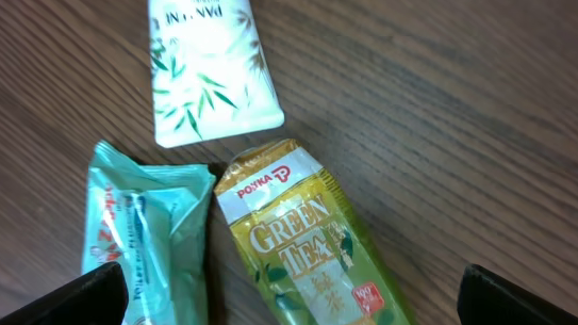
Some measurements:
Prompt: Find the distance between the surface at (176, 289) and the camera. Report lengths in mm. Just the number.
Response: 186

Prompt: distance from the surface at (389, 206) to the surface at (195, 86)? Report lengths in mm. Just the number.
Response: 134

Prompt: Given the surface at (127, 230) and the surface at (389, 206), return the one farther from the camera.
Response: surface at (389, 206)

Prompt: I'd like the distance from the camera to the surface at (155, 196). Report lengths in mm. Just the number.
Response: 184

